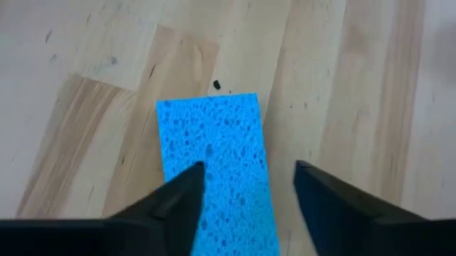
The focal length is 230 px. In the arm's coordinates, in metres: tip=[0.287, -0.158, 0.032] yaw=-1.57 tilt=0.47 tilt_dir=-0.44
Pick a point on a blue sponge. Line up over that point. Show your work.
Blue sponge: at (209, 125)
Where the gripper would land: (239, 166)
Gap right in the picture ~ -0.017 m
Gap up in the picture ~ 0.023 m
Picture right, in the arm's axes = (cos(yaw), sin(yaw)) = (cos(-1.57), sin(-1.57)) = (0.001, -1.000)
Picture up, in the arm's axes = (-sin(yaw), cos(yaw)) = (1.000, 0.001)
Move = gap right * picture right + gap up * picture up = -0.017 * (0.001, -1.000) + 0.023 * (1.000, 0.001) = (0.023, 0.017) m
Target = tip + move = (0.287, -0.158) + (0.023, 0.017) = (0.310, -0.141) m
Length of the move = sqrt(0.023**2 + 0.017**2) = 0.029 m
Lined up before moving (within 0.02 m)? 0.029 >= 0.02, so no
